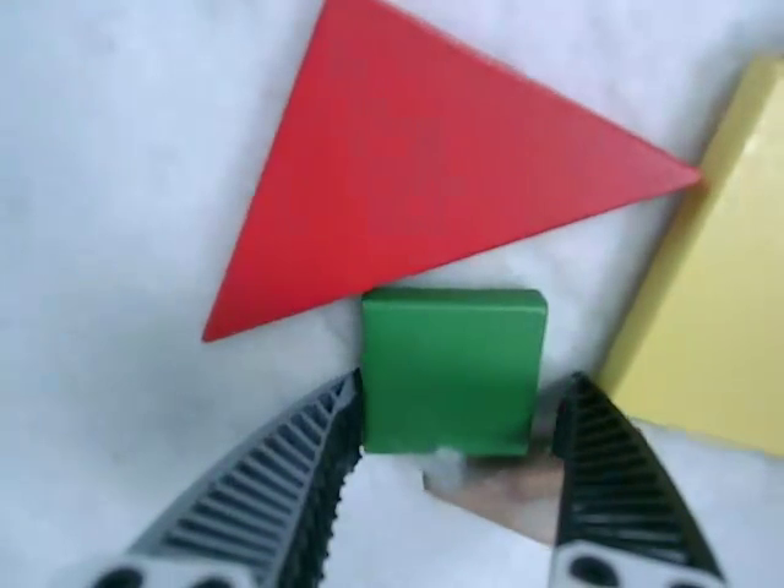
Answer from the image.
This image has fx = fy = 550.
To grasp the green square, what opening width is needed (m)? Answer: I'd say 0.034 metres.
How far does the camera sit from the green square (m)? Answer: Roughly 0.106 metres.
